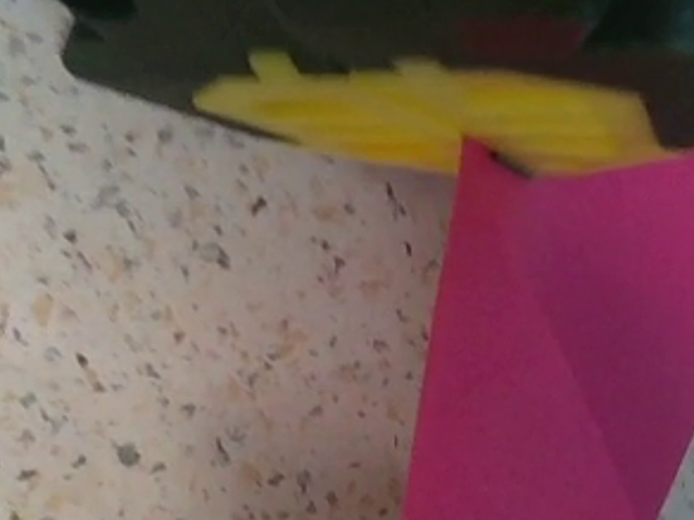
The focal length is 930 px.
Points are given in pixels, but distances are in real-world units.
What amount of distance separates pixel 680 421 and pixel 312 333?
0.073m

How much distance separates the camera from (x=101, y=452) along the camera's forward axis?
150mm

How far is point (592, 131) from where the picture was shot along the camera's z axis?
90mm

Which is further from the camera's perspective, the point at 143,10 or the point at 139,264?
the point at 139,264

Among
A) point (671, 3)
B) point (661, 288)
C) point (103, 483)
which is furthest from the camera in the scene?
point (661, 288)

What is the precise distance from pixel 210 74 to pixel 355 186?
9.4 centimetres

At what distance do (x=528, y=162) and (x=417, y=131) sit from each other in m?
0.019

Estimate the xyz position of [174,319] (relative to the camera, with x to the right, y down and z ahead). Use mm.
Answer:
(-29, 10, 158)

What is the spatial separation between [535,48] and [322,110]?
33 mm

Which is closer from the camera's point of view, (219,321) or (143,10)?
(143,10)

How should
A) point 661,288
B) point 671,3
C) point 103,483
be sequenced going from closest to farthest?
point 671,3 < point 103,483 < point 661,288

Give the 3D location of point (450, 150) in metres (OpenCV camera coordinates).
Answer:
(0.012, -0.013, 0.110)

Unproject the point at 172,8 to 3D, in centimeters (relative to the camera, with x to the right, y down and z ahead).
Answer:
(-1.3, -1.9, 7.0)

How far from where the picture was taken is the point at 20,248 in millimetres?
151

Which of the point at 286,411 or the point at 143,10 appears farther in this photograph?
the point at 286,411

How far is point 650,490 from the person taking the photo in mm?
171

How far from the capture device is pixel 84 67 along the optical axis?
0.082 metres

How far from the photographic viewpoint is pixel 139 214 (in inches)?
6.25

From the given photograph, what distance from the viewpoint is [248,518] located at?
0.512 ft

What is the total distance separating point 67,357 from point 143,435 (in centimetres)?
1.8

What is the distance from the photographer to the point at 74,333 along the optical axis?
15.2 centimetres

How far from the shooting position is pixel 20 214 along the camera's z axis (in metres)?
0.152
